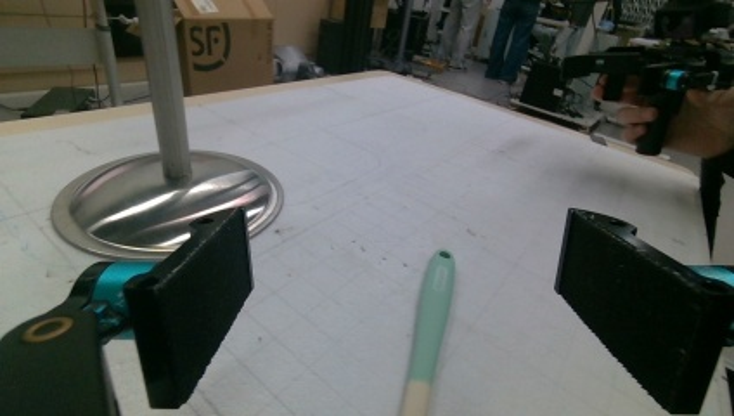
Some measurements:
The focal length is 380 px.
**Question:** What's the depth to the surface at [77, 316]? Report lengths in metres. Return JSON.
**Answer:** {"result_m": 0.062}

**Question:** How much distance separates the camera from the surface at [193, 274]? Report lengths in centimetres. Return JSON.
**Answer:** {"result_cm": 7.1}

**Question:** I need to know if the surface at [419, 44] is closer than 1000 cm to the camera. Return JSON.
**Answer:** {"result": true}

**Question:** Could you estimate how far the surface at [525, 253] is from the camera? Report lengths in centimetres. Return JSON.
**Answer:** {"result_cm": 28.2}

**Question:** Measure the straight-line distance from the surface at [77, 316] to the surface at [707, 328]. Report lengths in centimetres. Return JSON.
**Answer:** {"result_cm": 10.0}

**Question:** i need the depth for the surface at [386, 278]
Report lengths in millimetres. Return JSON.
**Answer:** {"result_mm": 235}

